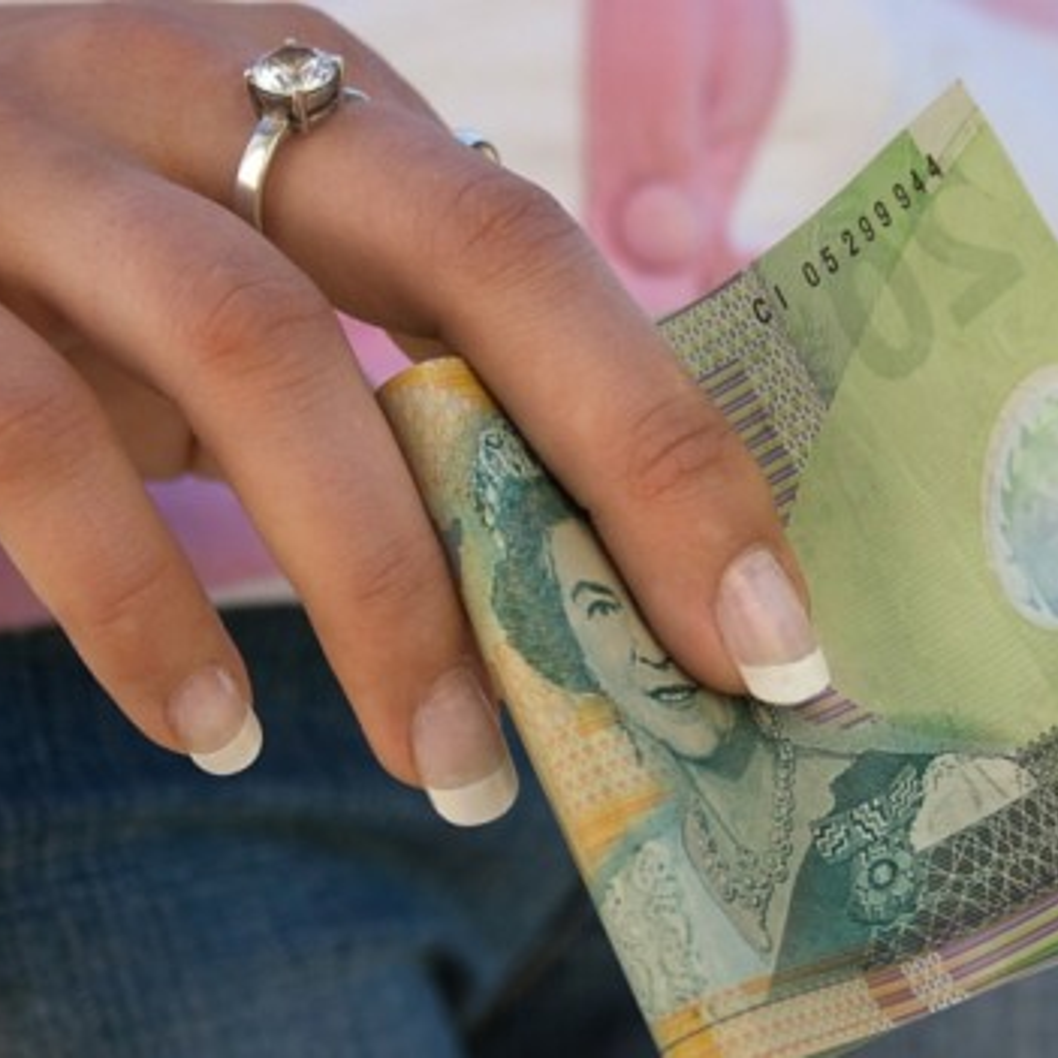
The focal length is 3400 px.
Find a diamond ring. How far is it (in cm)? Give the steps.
Position in the image: (284, 113)
Endpoints: (236, 212), (314, 49)
Size in pixels = sqrt((314 - 236)**2 + (212 - 49)**2) = 181 px
Real size ~ 1.6 cm
Distance = focal length * real size / size in pixels = 3400 * 1.6 / 181 = 30.1 cm
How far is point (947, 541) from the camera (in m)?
0.323
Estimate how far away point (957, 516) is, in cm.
32.3
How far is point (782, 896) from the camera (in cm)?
30.6
